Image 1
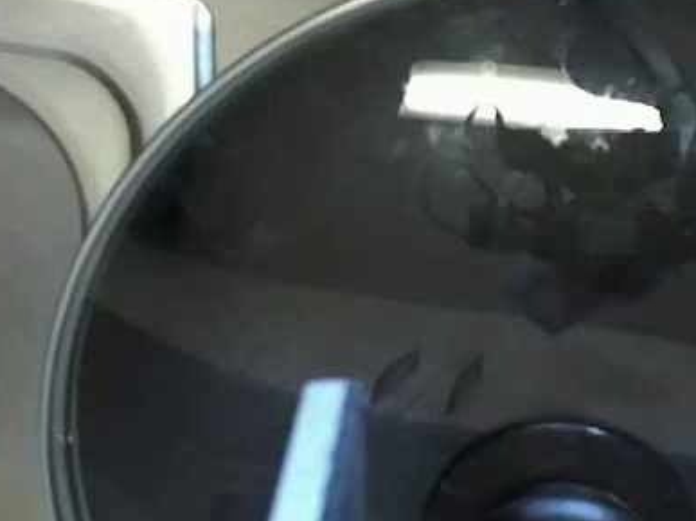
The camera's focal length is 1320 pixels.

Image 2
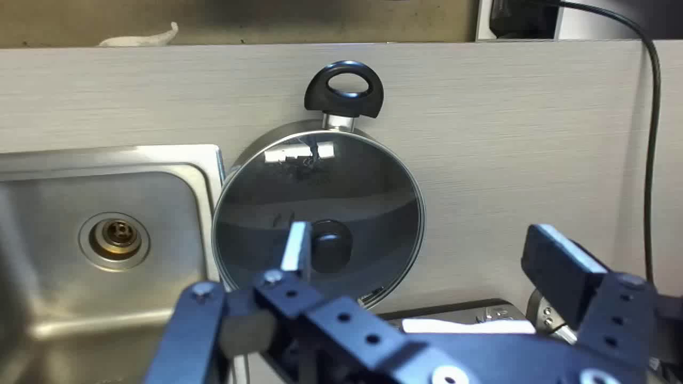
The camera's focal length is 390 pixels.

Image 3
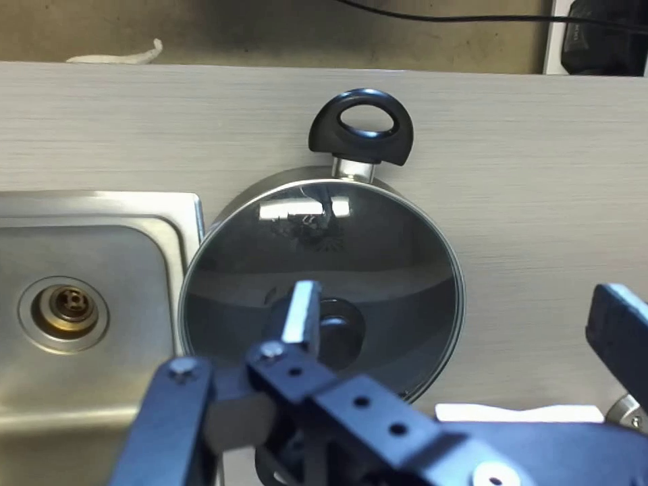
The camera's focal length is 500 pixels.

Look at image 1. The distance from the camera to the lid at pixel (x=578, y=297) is 315 millimeters.
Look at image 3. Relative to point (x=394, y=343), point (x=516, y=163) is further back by 72 millimeters.
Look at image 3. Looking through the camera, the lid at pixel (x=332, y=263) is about 442 millimeters away.
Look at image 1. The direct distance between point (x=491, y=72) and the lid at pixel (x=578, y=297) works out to 59 millimeters.
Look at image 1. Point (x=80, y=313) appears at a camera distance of 344 millimeters.
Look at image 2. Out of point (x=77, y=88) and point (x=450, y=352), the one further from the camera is point (x=77, y=88).
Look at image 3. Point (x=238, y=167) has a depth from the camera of 511 millimeters.
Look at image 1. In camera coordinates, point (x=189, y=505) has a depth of 359 millimeters.
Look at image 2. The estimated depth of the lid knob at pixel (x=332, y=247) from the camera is 451 millimeters.
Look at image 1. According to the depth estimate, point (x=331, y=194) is 321 millimeters from the camera.
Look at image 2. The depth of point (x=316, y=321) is 91 millimeters.
